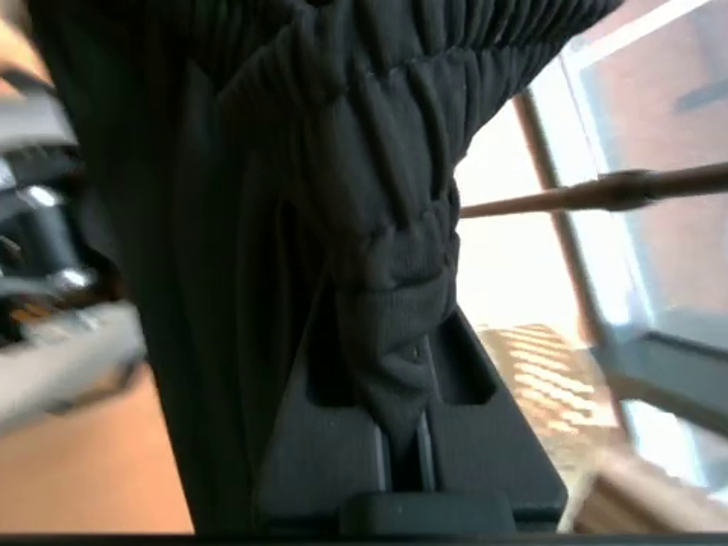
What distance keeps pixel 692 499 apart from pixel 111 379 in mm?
1102

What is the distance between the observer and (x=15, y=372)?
30.51 inches

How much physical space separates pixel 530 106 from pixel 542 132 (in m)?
0.067

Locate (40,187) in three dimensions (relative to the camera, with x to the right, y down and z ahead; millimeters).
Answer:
(-566, -150, 819)

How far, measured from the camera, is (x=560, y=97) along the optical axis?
44.56 inches

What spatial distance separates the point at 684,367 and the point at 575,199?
80.2 centimetres

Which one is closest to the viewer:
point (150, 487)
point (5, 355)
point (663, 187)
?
point (663, 187)

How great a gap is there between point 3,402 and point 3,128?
0.456m

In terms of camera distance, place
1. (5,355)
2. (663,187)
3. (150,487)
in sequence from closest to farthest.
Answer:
(663,187)
(5,355)
(150,487)

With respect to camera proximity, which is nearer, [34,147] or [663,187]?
[663,187]

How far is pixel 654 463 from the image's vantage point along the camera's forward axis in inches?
41.85

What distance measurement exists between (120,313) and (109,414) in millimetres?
331

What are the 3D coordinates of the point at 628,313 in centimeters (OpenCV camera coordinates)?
(64.3, 9.8, 122.0)

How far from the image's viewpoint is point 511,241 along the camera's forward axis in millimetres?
1223

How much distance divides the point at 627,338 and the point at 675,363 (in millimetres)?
164

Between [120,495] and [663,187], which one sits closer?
[663,187]

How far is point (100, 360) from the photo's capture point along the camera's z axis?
79.7cm

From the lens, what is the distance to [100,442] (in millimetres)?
1021

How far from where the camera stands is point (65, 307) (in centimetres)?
87.8

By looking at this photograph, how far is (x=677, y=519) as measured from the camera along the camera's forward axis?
0.944m

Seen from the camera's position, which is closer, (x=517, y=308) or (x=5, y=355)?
(x=5, y=355)

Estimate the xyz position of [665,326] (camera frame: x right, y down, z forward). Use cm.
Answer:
(70.1, 12.6, 117.0)

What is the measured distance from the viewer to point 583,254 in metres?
1.202
